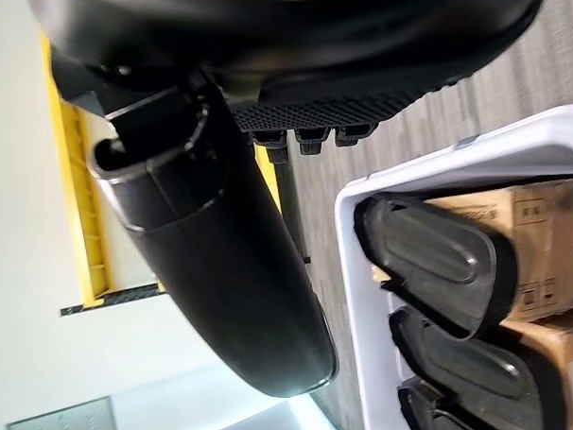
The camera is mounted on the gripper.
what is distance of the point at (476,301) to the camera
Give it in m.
Around 0.306 metres.
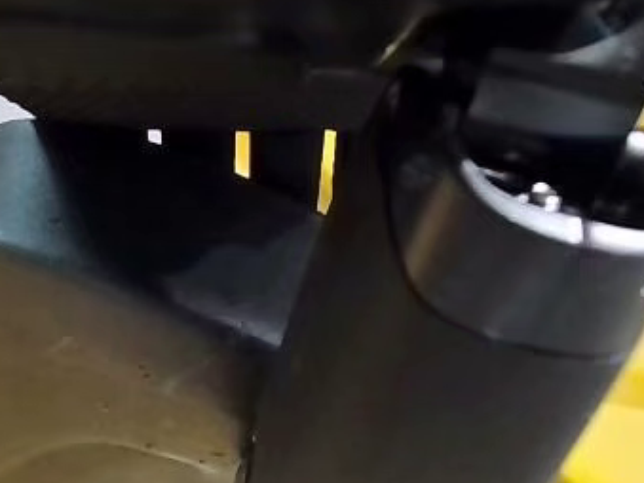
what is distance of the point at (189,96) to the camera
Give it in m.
Around 0.071 metres.
